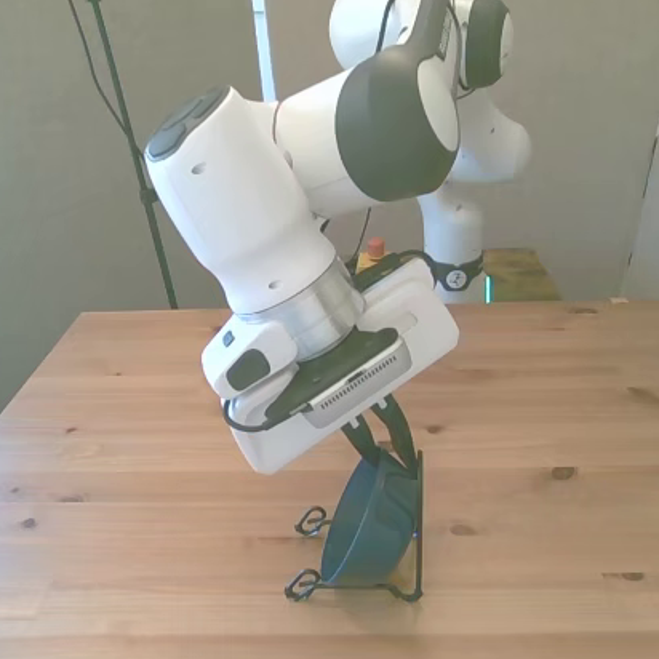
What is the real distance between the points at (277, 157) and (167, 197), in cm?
7.6
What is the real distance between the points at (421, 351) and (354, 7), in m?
0.326
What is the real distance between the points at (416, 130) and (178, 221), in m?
0.166
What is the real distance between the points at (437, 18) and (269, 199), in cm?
22.1
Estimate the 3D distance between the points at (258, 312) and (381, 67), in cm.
17.9
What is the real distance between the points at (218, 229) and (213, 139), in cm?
5.4
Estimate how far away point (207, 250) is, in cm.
41.3
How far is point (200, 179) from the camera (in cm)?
38.6
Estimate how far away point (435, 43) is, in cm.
46.5
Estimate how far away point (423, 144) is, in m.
0.410
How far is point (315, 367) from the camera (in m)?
0.482
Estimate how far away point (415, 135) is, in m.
0.405
